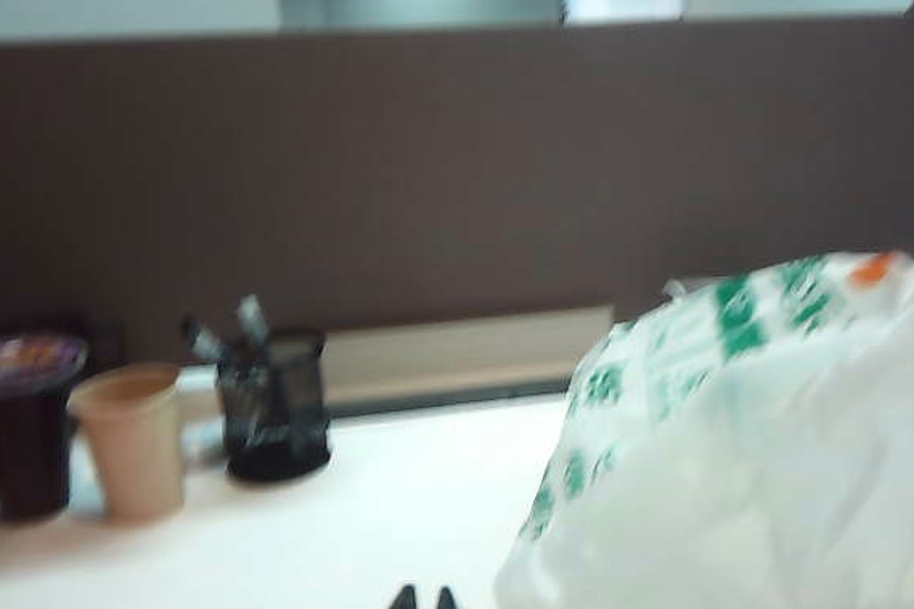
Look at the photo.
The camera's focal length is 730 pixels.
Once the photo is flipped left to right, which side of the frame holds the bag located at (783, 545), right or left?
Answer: left
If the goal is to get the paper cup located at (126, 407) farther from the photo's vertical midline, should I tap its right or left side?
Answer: right
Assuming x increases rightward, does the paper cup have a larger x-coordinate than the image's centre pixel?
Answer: no
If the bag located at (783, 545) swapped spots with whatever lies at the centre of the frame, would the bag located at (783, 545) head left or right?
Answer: left
